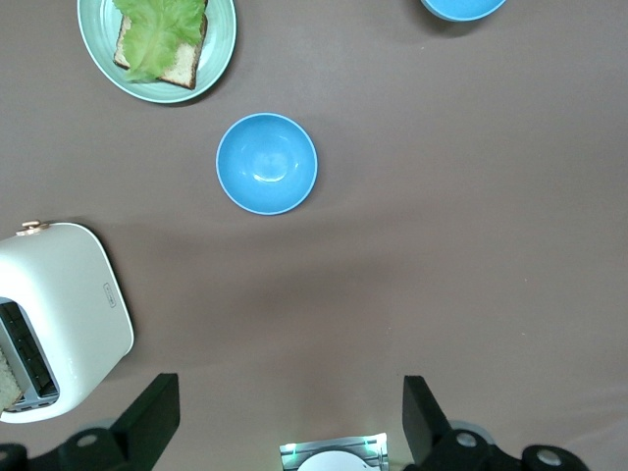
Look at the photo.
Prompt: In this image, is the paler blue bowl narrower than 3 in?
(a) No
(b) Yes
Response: (a) No

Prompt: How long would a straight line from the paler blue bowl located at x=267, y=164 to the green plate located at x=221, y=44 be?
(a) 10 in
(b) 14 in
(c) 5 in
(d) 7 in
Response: (d) 7 in

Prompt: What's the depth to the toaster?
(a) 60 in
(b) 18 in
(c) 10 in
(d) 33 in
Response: (b) 18 in

